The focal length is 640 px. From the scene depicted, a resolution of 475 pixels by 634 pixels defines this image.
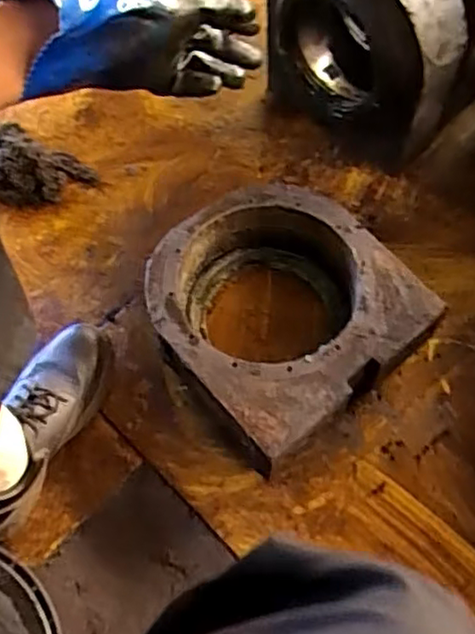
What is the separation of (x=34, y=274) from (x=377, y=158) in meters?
0.55

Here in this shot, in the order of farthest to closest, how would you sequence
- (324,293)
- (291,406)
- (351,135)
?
1. (351,135)
2. (324,293)
3. (291,406)

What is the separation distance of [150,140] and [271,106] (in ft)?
0.73

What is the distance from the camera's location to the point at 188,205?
3.377 ft

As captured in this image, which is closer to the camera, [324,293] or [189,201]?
[324,293]

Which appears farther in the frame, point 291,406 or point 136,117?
point 136,117

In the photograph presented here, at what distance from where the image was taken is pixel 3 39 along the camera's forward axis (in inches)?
17.32

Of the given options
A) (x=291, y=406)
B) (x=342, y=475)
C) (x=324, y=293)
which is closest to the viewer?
(x=291, y=406)

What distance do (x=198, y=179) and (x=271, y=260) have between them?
20.3 centimetres

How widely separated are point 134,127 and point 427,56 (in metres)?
0.48

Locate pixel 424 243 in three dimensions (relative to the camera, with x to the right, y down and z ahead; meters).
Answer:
(0.278, -0.110, 0.941)

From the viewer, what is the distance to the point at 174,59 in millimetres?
529

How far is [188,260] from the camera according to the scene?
0.84 meters

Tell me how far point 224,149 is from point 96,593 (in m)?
0.66

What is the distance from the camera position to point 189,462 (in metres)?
0.80

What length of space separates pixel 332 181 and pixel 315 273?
0.632 feet

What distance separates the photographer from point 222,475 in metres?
0.80

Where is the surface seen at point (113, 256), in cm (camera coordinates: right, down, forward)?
(-18.4, -9.1, 94.9)

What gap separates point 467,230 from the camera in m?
0.97

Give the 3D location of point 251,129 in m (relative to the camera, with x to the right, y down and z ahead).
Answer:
(0.023, -0.312, 1.049)

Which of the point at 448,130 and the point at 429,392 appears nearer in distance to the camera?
the point at 429,392

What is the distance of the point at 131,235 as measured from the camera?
3.089 ft

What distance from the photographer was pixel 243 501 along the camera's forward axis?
2.553 feet
